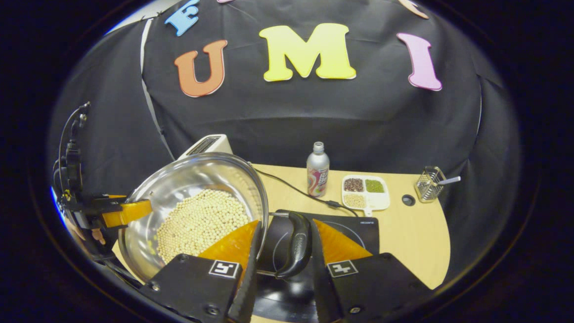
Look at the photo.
Give the depth of point (351, 185) relative to the camera. [centimetres] Tell me briefly. Estimated at 49.8 centimetres.
Can you tell how far point (382, 233) is from the camera (centimetres)? Tell me briefly. Close to 32.6 centimetres.
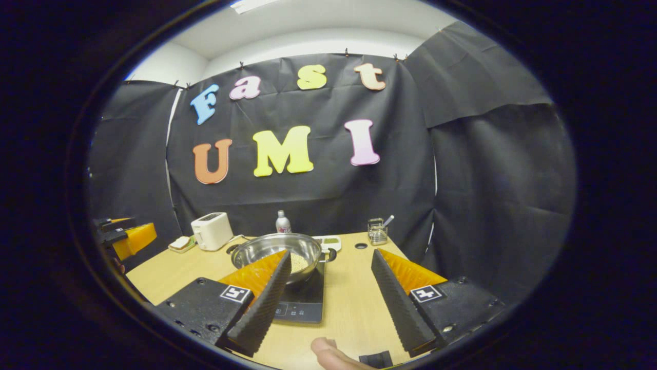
Give the depth of point (377, 243) relative to the camera. [centimetres] Tell me briefly. Estimated at 62.9 centimetres.
Can you tell how far point (349, 196) is from the camera (centimetres)? Tell me briefly. Close to 90.8 centimetres.
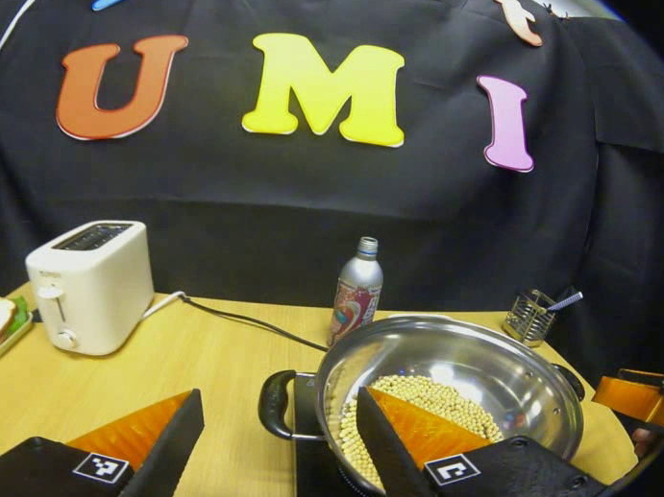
Give the depth of point (421, 57) relative to the camera. [centimetres] Tell me briefly. Estimated at 58.0 centimetres.
Can you tell how far point (433, 57) is from the camera (centimetres)? Tell me briefly. Close to 58.1 centimetres.
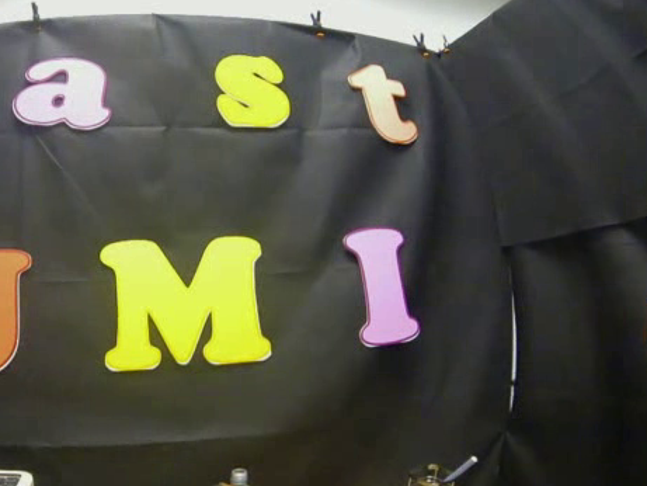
Give the depth of point (2, 455) relative to the camera. [centimetres] Tell me briefly. Estimated at 59.5 centimetres.
Can you tell how far point (456, 374) is from the camera (centimetres)? Tell me briefly. Close to 98.5 centimetres.
